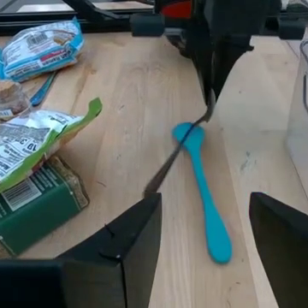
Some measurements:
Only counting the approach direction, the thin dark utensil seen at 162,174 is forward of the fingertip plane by 16.4 cm.
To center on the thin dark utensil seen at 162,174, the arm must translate left.
